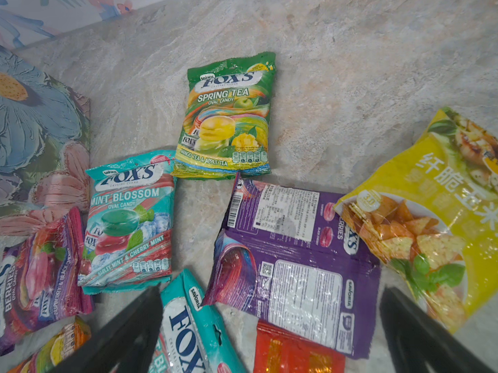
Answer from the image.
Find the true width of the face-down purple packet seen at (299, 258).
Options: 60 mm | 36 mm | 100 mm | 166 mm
166 mm
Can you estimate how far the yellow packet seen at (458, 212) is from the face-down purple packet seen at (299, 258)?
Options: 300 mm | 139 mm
139 mm
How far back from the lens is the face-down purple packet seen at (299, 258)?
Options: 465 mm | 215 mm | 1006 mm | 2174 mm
215 mm
